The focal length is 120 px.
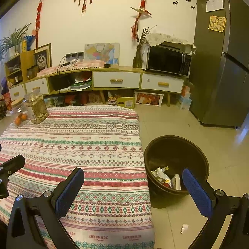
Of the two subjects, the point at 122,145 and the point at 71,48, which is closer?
the point at 122,145

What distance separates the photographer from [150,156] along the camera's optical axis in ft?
1.562

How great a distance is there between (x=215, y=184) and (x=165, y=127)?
0.649 meters

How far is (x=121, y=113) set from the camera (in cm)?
53.7

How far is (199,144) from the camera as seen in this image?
2.749ft

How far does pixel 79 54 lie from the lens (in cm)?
115.3

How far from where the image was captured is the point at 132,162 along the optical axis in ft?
1.090

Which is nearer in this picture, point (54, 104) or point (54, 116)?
point (54, 116)

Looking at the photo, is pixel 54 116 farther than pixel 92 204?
Yes

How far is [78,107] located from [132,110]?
0.279 metres

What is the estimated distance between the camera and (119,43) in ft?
3.675

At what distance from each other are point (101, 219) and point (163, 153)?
39.8 centimetres

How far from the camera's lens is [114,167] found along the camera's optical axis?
309mm

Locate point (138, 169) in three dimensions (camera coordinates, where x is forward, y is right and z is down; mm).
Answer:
(310, 38, 125)

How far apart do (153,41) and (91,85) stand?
0.741 metres

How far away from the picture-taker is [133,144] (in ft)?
1.284

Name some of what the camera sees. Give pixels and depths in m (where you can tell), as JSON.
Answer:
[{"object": "grey fridge", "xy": [227, 72]}, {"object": "dark round bin", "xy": [177, 153], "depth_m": 0.491}, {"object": "small white scrap", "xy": [184, 228], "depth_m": 0.342}, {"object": "microwave", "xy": [168, 59], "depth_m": 0.950}, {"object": "low cabinet", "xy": [116, 80], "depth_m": 1.120}]

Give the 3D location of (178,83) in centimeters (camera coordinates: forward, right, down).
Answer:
(113.3, 58.0, -45.7)
